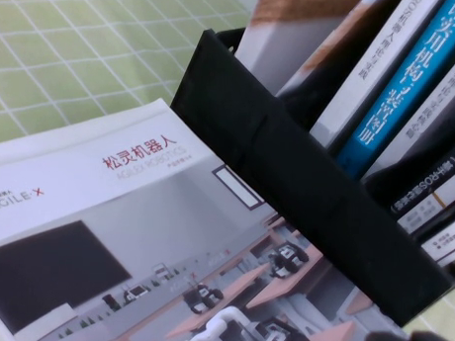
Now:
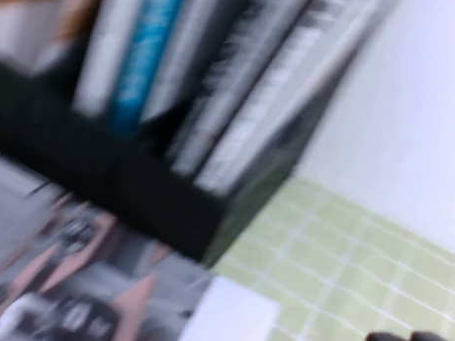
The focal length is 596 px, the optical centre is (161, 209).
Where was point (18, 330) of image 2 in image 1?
[224, 337]
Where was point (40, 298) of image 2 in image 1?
[242, 314]
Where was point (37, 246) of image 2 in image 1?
[251, 261]
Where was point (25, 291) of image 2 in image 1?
[233, 302]
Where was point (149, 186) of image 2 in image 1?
[370, 235]
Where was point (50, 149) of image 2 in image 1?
[278, 171]
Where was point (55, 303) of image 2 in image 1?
[256, 323]
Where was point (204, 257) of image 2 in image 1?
[405, 320]
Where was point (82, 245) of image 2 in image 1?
[288, 273]
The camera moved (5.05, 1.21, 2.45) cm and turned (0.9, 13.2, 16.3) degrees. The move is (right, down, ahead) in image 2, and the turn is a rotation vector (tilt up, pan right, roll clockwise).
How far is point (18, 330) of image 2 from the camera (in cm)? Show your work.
Same point in image 1: (224, 337)
Lens distortion: small
Without the rotation = (224, 337) rotated by (-0.9, -13.2, -16.3) degrees = (123, 343)
Parallax in x = 123 - 18 = 105 px
Pixels from centre = 123 - 161 = -38 px
Depth = (focal length * move right - pixels from centre * move ahead) / parallax = (596 * 5.05 - (-38) * 2.45) / 105 = (3009.8 - (-93.1)) / 105 = 3102.9 / 105 = 29.6 cm
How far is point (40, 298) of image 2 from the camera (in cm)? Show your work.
Same point in image 1: (242, 314)
Lens distortion: small
Without the rotation = (242, 314) rotated by (-0.9, -13.2, -16.3) degrees = (133, 315)
Parallax in x = 133 - 40 = 93 px
Pixels from centre = 133 - 161 = -28 px
Depth = (focal length * move right - pixels from centre * move ahead) / parallax = (596 * 5.05 - (-28) * 2.45) / 93 = (3009.8 - (-68.6)) / 93 = 3078.4 / 93 = 33.1 cm
